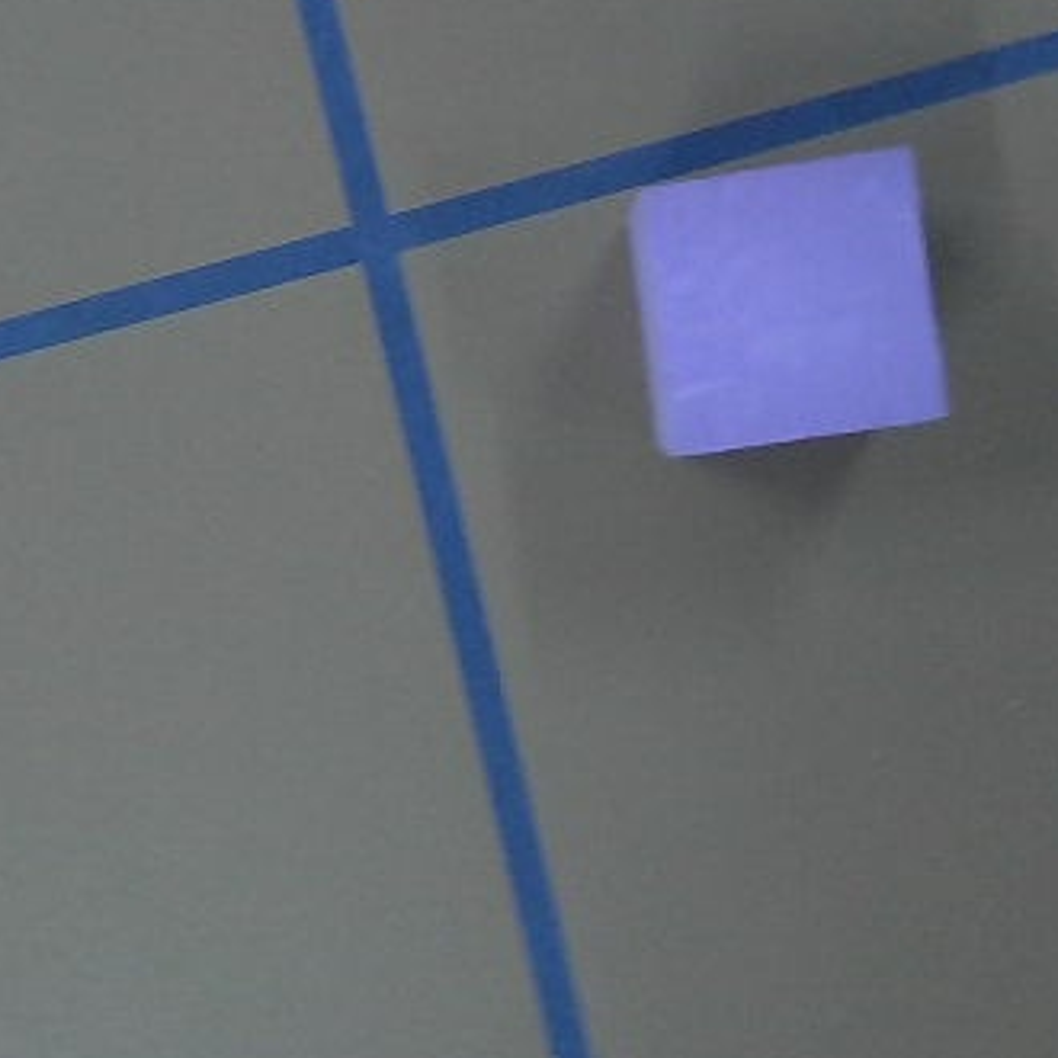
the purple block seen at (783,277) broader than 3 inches No.
